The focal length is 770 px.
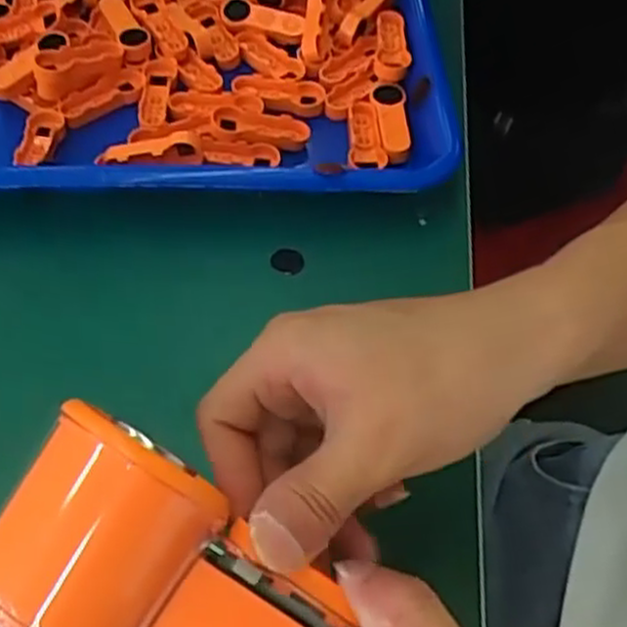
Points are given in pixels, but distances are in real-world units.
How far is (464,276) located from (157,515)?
228mm

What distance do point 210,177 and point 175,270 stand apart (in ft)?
0.15

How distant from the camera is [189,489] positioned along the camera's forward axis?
0.671ft

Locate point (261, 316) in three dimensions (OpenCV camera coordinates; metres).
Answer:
(-0.024, 0.002, 0.351)

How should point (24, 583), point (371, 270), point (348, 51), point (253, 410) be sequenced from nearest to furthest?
point (24, 583), point (253, 410), point (371, 270), point (348, 51)

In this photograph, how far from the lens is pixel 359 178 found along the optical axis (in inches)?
14.07

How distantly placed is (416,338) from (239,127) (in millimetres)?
204

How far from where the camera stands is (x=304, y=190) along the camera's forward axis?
1.203 ft

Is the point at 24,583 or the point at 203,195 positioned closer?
the point at 24,583

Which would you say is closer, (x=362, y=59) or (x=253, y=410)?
(x=253, y=410)

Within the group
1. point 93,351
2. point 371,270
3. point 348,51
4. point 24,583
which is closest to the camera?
point 24,583

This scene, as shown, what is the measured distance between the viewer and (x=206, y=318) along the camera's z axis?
34.7cm

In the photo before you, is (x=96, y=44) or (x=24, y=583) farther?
(x=96, y=44)

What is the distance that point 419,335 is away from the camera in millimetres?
234

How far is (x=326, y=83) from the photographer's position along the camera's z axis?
0.42 meters

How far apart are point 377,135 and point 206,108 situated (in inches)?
3.54

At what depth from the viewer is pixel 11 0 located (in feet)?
1.41

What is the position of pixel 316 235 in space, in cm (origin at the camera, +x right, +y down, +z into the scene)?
(0.1, -3.7, 37.4)

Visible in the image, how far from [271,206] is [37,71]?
0.14m

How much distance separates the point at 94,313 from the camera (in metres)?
0.34

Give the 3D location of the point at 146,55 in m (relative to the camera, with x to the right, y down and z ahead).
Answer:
(-0.090, -0.140, 0.411)

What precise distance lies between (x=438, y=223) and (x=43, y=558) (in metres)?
0.26

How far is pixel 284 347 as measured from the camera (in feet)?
0.78
